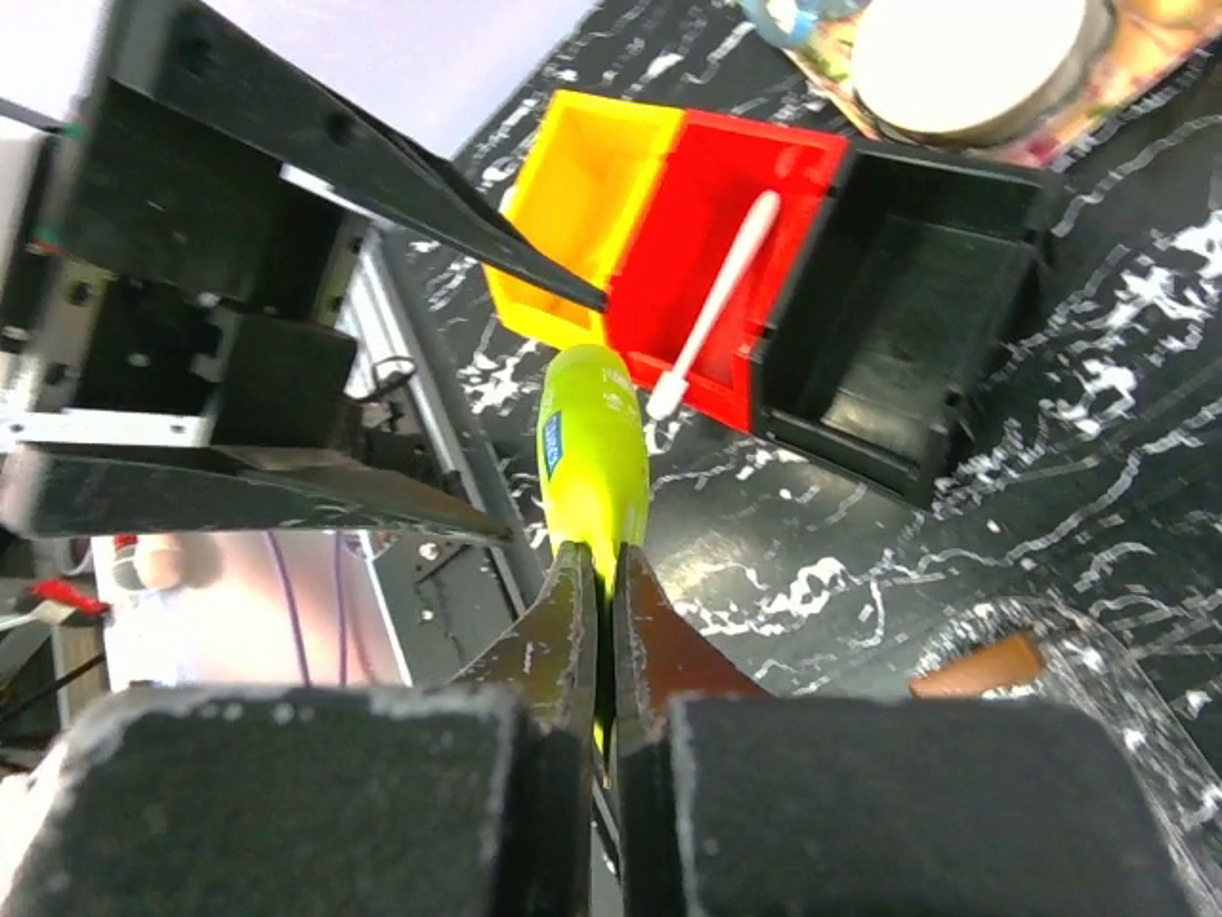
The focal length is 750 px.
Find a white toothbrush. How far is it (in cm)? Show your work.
Pixel: (711, 306)
Opposite edges: (655, 418), (772, 191)
Apparent size = √((772 - 655)² + (418 - 191)²) = 255 px
Real size ≈ 18.4 cm
Distance from the camera = focal length × real size / apparent size = 750 × 18.4 / 255 = 54.1 cm
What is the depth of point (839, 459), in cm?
44.5
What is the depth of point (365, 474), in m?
0.231
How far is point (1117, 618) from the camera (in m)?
0.389
